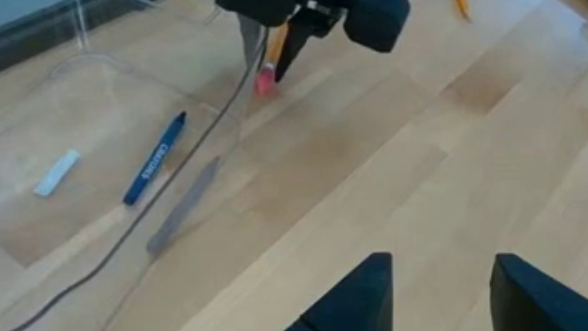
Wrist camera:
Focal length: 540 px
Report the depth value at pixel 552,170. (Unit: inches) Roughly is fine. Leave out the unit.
18
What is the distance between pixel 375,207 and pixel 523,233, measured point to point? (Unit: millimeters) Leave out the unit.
130
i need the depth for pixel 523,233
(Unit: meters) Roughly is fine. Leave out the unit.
0.43
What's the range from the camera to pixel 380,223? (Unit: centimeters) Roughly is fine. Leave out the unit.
41
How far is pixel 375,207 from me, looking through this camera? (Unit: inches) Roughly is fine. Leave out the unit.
17
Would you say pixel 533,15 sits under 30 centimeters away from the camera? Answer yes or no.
no
